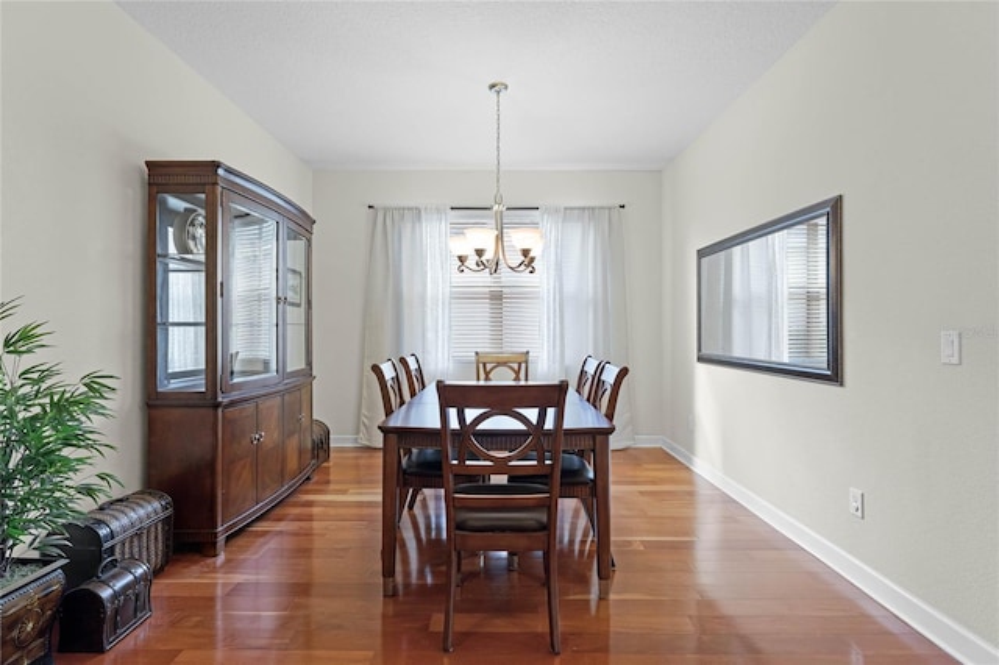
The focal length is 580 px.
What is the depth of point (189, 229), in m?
3.064
